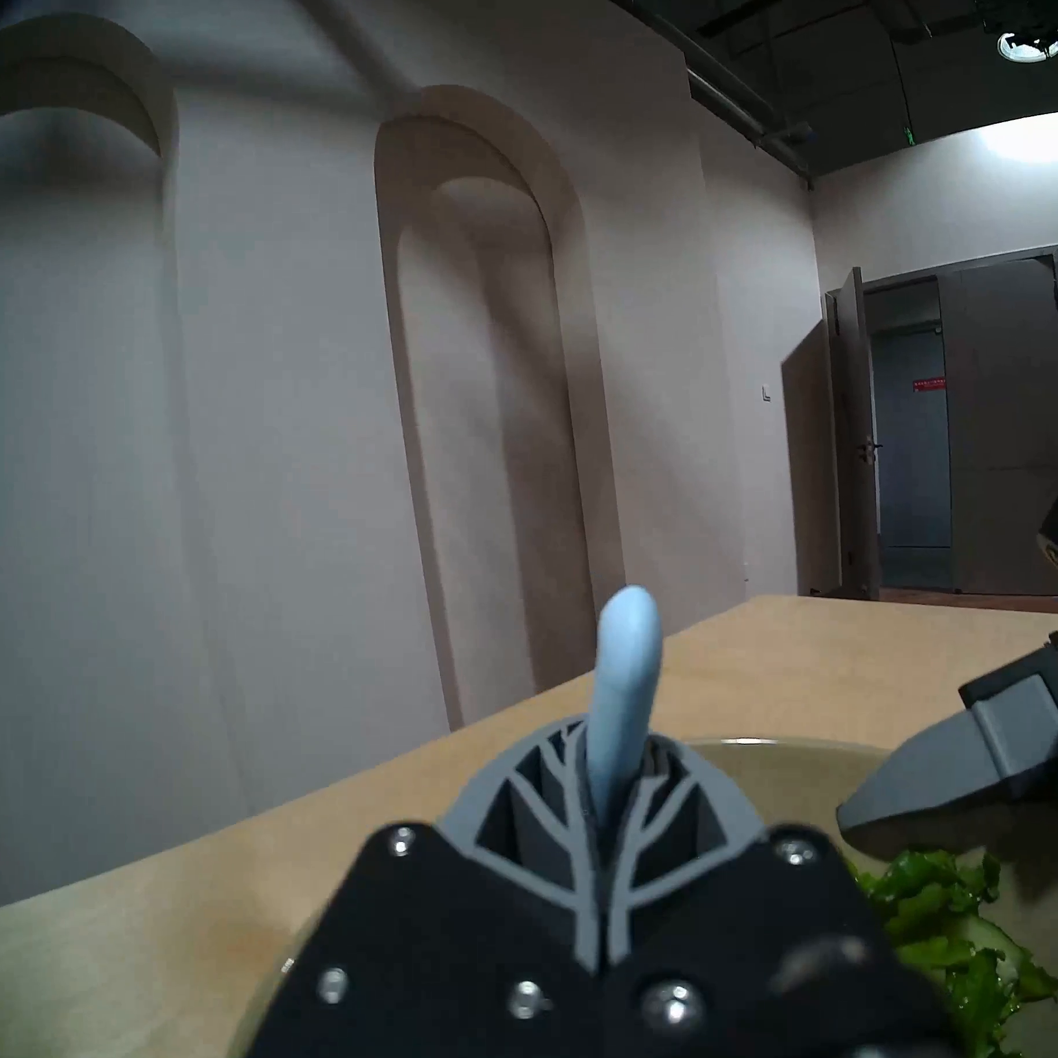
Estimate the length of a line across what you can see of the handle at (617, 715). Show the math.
Physical size ≈ 1.1 cm
Endpoints: (588, 712), (649, 719)
Size in pixels = √((649 − 588)² + (719 − 712)²) = 61 px
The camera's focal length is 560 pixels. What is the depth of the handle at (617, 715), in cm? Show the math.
Distance = focal length × physical size / size in pixels = 560 × 1.1 / 61 = 10.1 cm
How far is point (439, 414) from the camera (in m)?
1.698
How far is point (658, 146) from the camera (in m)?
2.166
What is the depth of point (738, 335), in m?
3.118
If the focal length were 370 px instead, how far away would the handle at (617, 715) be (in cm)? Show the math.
Distance = focal length × physical size / size in pixels = 370 × 1.1 / 61 = 6.7 cm
